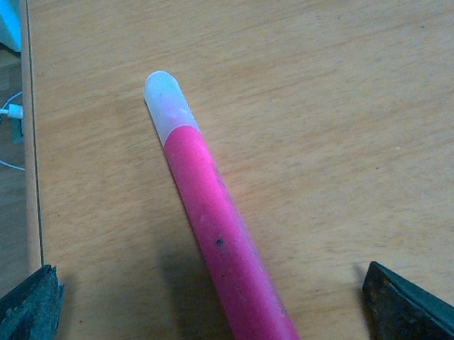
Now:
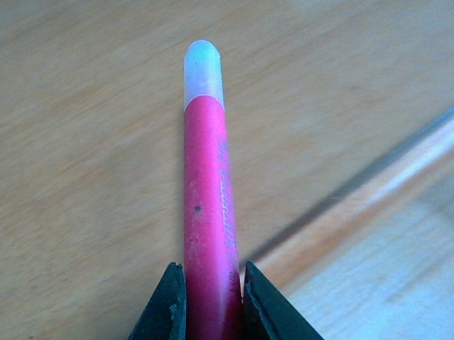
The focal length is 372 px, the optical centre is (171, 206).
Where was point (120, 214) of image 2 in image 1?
[284, 263]
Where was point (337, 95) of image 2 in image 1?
out of view
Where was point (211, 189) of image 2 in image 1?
moved
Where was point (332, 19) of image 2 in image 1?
out of view
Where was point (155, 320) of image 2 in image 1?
on the gripper
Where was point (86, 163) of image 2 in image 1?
[240, 167]
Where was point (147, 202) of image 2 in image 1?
[327, 258]
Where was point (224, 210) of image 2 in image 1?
moved
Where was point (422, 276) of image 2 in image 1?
out of view
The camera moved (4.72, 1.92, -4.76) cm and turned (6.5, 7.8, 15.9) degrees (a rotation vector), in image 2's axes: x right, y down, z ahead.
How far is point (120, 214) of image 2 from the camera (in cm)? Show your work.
In image 1: (284, 263)
Lens distortion: small
With the camera's turn undone = (284, 263) rotated by (-6.5, -7.8, -15.9) degrees = (249, 278)
Shift in x = 249 - 120 = 129 px
Pixels from centre = 249 - 171 = 78 px
Depth = (focal length * move right - pixels from centre * move ahead) / shift = (372 * 4.72 - 78 * (-4.76)) / 129 = (1755.84 - (-371.28)) / 129 = 2127.12 / 129 = 16.5 cm
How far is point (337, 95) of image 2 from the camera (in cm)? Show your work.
In image 1: out of view, so can't triangulate
Estimated depth ≈ 18.6 cm
